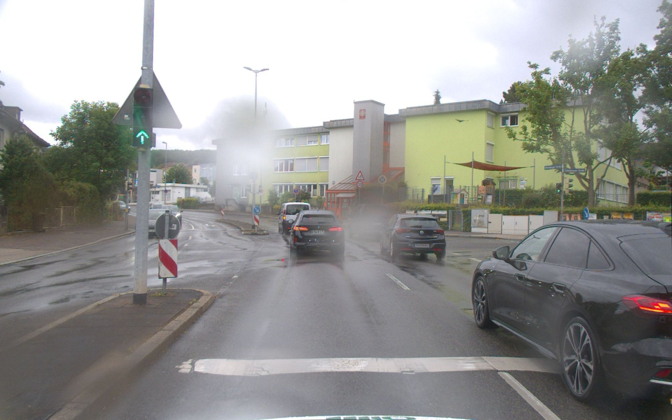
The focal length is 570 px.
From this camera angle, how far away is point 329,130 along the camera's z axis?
68.0 m

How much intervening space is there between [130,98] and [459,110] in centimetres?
4990

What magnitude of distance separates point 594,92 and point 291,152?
45893mm

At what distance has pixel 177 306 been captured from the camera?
9.13 m

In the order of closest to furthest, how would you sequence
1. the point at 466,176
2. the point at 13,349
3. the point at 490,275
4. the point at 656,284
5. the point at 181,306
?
1. the point at 656,284
2. the point at 13,349
3. the point at 490,275
4. the point at 181,306
5. the point at 466,176

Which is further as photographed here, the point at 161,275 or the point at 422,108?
the point at 422,108

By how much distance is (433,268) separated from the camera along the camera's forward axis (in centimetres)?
1484

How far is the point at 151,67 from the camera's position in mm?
8265

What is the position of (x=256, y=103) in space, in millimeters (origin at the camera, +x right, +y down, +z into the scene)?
(-5740, -6657, 38228)

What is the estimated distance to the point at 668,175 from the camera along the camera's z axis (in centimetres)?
3670

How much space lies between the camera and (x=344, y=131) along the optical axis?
2636 inches

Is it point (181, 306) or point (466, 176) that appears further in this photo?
point (466, 176)

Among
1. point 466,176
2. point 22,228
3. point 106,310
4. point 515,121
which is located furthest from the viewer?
point 515,121

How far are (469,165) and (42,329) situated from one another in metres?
40.7

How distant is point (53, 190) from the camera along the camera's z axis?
30.8m

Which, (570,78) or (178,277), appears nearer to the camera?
(178,277)

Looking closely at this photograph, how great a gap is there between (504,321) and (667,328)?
3.13 meters

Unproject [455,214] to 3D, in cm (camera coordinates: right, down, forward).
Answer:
(769, 48, 3812)

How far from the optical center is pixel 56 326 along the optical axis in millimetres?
6671

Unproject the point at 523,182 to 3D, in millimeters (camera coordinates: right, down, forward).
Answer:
(17456, -2196, 54173)

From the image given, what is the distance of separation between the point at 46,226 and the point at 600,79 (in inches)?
1255

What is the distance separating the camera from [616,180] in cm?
5761

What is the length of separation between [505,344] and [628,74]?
3574cm
